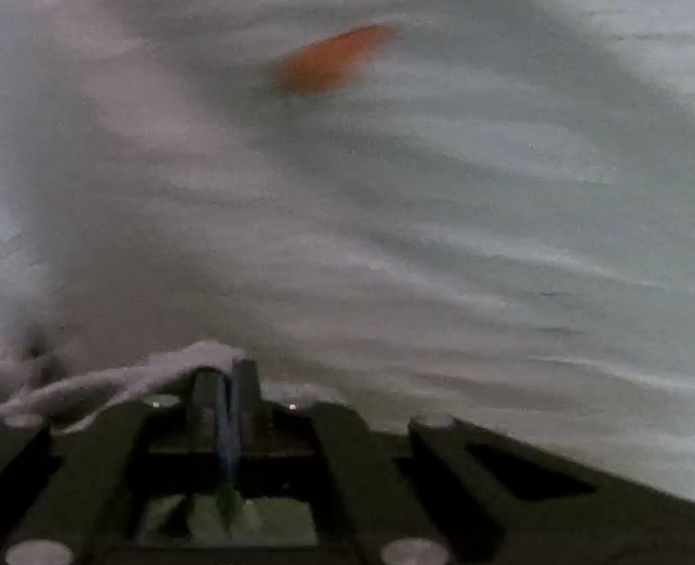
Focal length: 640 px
Query: Work out how far the spot at pixel (535, 217) is from the camera's viewpoint. Report lengths in cm. Roughly is fine.
Result: 31
Query: For this image, determine the depth of the spot at pixel (289, 237). Report lengths in cm. Roughly is fine.
Result: 37
Query: What is the depth value of the spot at pixel (481, 89), in cm? Roughly is fine.
Result: 29
Query: Say how far the spot at pixel (467, 218) is from the spot at pixel (437, 107). Report lengths in cm. Roughly is fine.
Result: 6
Query: Please report the distance between the lens and the spot at pixel (335, 4). Report lengths in cm. Roughly is fine.
Result: 29
Query: Measure how far the spot at pixel (535, 217) and the spot at pixel (335, 4) are from each other. Report lengths in cm. Roughly is fine.
Result: 14
